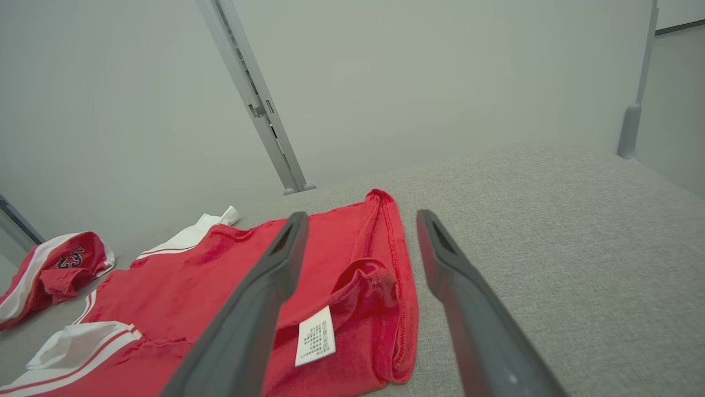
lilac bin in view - No
closer: the garment near 182,275 or the point at 379,181 - The garment near 182,275
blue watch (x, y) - Not in this picture
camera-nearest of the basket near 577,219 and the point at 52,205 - Not found
